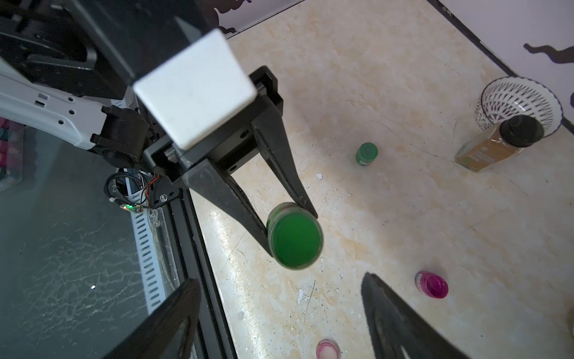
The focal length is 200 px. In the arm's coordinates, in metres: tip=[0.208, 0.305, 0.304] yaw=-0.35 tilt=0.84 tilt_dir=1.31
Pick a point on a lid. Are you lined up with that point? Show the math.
Lid: pixel (294, 240)
Where the gripper would land, going straight down: (297, 264)
Offset right in the image ~ 0.006 m
Offset up in the image ~ 0.021 m
Image right, in the arm's axes = (cos(yaw), sin(yaw)) = (cos(-0.35), sin(-0.35)) = (0.939, -0.343)
Image up, in the arm's axes = (-sin(yaw), cos(yaw)) = (0.343, 0.939)
Move = offset right * image right + offset up * image up = 0.006 * (0.939, -0.343) + 0.021 * (0.343, 0.939) = (0.013, 0.018) m
New position = tip + move = (0.208, 0.305) + (0.013, 0.018) = (0.221, 0.323) m
Length of the move = sqrt(0.013**2 + 0.018**2) = 0.022 m
Lined up (within 0.02 m)? 0.022 >= 0.02, so no
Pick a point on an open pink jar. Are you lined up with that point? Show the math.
Open pink jar: pixel (431, 284)
Where the gripper would land, going straight down: (297, 264)
Offset right in the image ~ 0.208 m
Offset up in the image ~ -0.024 m
Image right, in the arm's axes = (cos(yaw), sin(yaw)) = (cos(-0.35), sin(-0.35)) = (0.939, -0.343)
Image up, in the arm's axes = (-sin(yaw), cos(yaw)) = (0.343, 0.939)
Move = offset right * image right + offset up * image up = 0.208 * (0.939, -0.343) + (-0.024) * (0.343, 0.939) = (0.187, -0.094) m
New position = tip + move = (0.208, 0.305) + (0.187, -0.094) = (0.395, 0.211) m
Length of the move = sqrt(0.187**2 + (-0.094)**2) = 0.209 m
Lined up (within 0.02 m)? 0.209 >= 0.02, so no
